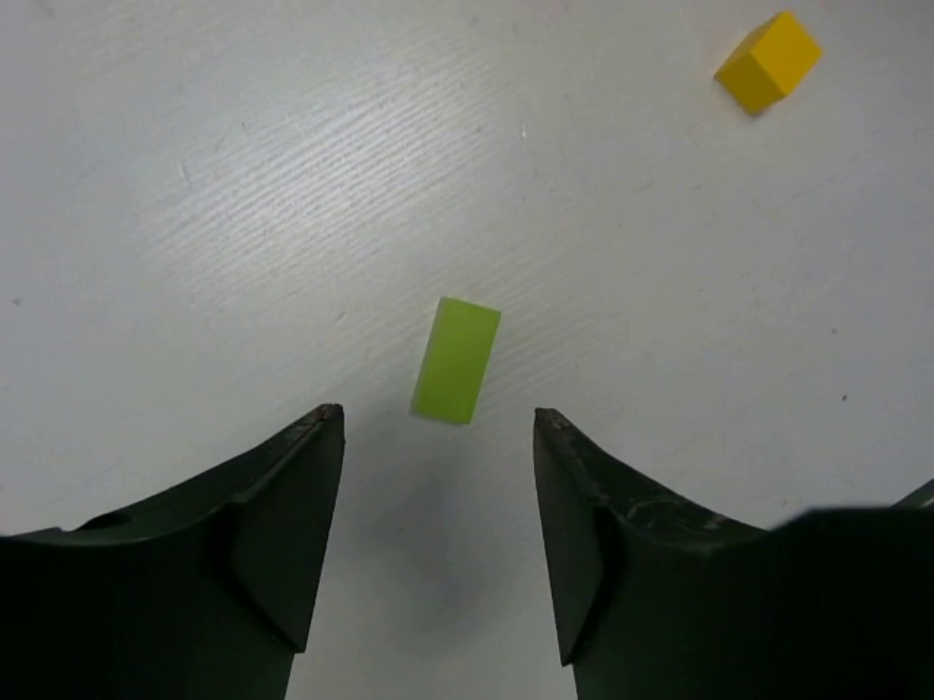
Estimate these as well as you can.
Q1. Drawing a vertical divider line midway between the lime green block near (464,327) and the yellow cube near (774,59), which side of it is the yellow cube near (774,59) on, left or right? Format: JSON
A1. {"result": "right"}

Q2. After releasing the lime green block near (464,327), which way in the camera image should the wrist move to get to the yellow cube near (774,59), left or right? Format: JSON
A2. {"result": "right"}

